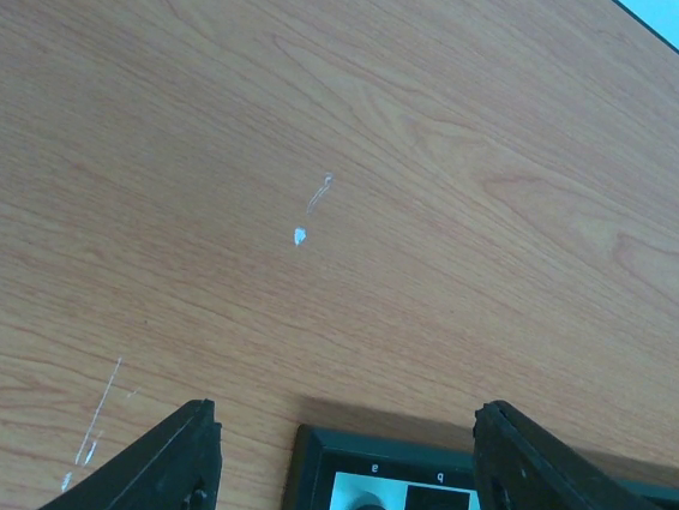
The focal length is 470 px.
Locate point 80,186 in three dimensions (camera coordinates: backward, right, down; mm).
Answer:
(-182, -100, -27)

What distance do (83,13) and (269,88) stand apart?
8.2cm

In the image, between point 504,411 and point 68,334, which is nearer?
point 504,411

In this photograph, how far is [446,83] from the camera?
0.271 metres

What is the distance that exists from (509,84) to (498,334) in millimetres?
156

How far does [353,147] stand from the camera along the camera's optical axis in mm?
236

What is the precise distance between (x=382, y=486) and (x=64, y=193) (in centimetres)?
16.8

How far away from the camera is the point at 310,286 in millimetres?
210

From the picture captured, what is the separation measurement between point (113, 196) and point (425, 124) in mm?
161

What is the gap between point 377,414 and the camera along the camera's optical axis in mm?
209

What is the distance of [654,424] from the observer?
0.278 meters

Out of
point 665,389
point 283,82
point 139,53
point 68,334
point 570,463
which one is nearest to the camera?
point 570,463

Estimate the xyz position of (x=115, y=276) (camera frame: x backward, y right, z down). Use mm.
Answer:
(-179, -86, 8)

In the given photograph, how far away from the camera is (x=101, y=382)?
0.556 ft

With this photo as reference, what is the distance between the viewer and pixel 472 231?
254 mm

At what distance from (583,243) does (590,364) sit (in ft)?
0.240

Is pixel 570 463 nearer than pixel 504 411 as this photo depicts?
Yes

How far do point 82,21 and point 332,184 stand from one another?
0.126 metres

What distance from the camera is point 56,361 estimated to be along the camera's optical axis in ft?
0.543

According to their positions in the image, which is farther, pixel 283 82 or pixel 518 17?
pixel 518 17

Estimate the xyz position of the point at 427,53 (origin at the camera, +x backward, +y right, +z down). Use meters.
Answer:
(-0.270, 0.051, -0.116)

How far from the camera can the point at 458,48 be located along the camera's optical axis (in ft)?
0.922

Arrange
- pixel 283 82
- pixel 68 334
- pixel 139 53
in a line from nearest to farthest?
pixel 68 334, pixel 139 53, pixel 283 82
